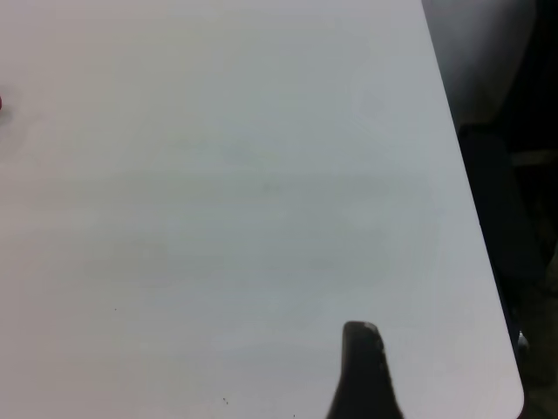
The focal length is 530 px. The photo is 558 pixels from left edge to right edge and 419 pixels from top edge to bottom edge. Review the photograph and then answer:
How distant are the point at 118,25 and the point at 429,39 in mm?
387

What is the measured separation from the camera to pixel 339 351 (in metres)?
0.468

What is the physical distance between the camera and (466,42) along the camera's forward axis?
1019 mm

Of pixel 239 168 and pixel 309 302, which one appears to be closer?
pixel 309 302

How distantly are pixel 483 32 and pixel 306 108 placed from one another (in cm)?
57.1

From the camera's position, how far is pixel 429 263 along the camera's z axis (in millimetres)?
513

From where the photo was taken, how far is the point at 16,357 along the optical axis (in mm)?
459

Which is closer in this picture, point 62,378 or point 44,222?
point 62,378

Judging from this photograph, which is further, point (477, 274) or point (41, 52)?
point (41, 52)

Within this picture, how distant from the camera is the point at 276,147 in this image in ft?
1.893

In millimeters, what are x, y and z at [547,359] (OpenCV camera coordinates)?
(347, 184, 679)

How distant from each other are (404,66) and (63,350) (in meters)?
0.484

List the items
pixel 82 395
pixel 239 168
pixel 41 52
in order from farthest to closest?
pixel 41 52, pixel 239 168, pixel 82 395

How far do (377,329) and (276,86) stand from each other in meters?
0.303

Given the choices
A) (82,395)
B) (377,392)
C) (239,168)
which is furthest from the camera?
(239,168)

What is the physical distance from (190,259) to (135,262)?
52mm

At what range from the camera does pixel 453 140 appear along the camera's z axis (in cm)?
58.7

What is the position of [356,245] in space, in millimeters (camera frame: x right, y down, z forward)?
(80, 31, 520)

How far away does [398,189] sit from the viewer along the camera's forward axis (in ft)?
1.817

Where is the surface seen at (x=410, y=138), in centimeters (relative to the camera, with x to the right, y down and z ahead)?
(15.0, -8.4, 58.8)

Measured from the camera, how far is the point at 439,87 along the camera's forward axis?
626 millimetres

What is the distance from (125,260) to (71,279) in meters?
0.051

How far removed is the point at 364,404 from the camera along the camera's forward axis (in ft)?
0.298
